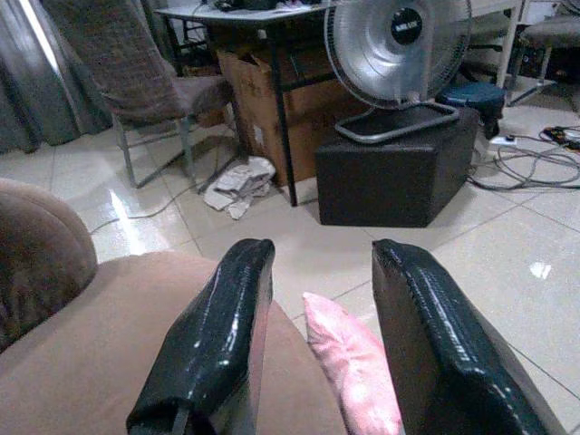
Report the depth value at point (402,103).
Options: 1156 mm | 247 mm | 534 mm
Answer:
1156 mm
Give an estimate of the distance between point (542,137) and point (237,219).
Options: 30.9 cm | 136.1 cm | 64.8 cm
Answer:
136.1 cm
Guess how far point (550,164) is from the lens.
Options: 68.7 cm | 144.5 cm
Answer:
144.5 cm
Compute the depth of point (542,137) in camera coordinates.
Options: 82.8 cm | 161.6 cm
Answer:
161.6 cm
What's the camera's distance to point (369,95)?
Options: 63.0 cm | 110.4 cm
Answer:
110.4 cm
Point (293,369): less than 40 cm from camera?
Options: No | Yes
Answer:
No
